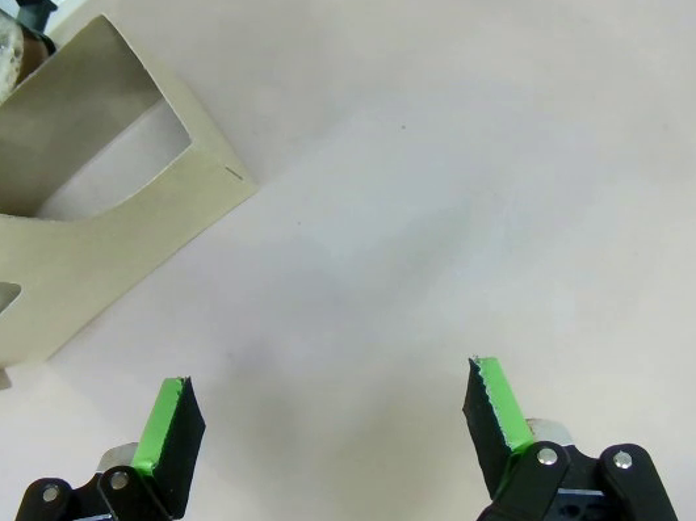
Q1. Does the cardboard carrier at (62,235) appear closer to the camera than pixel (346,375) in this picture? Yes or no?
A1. Yes.

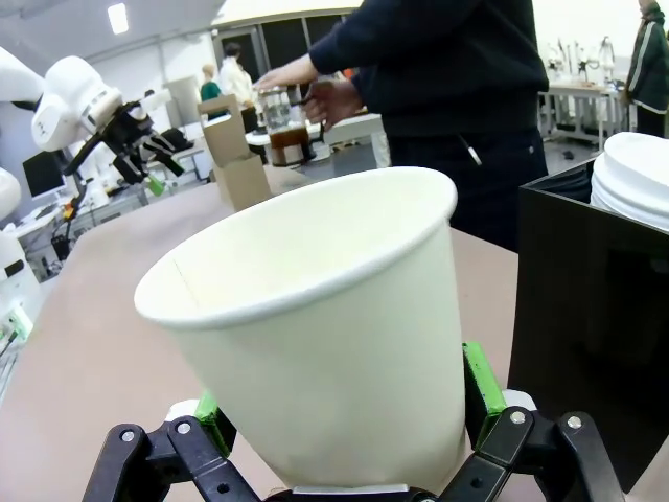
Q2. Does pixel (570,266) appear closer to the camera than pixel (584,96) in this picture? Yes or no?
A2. Yes.

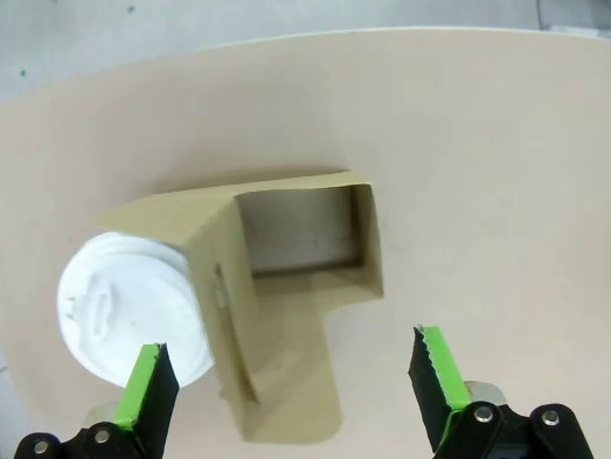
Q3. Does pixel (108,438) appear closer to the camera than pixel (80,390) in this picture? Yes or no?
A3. Yes.

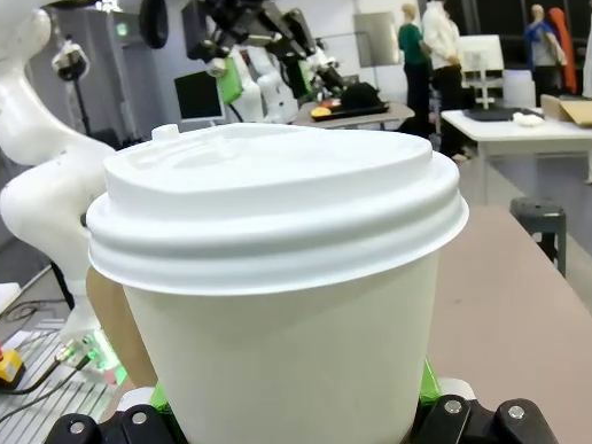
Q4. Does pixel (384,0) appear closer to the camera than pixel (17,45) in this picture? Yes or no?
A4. No.

